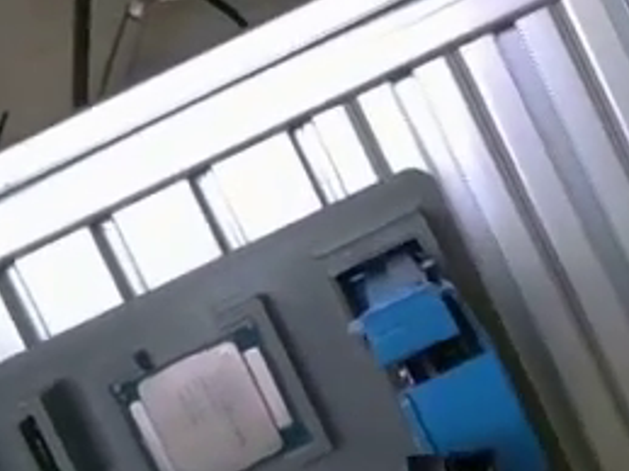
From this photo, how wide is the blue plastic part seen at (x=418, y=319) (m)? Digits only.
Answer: 0.018
